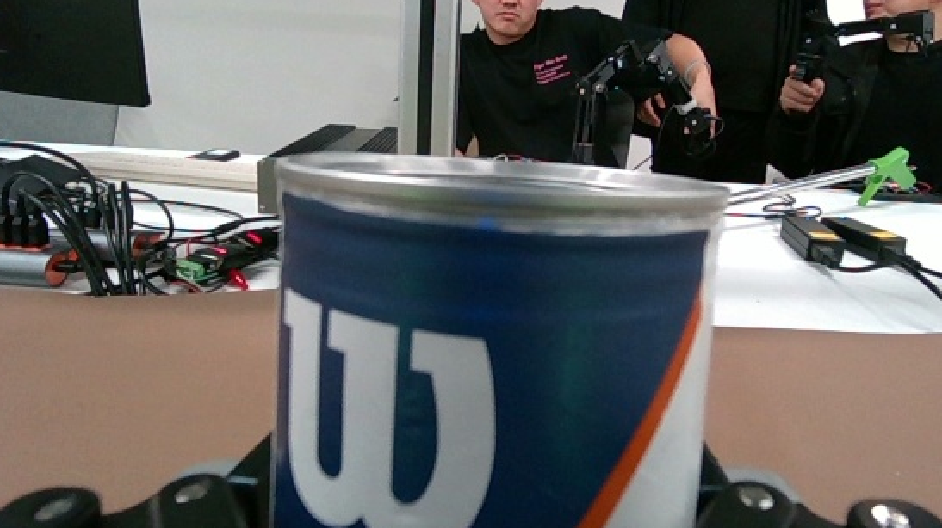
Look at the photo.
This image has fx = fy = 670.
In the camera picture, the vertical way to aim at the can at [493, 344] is up.
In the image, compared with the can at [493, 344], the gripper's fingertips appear lower.
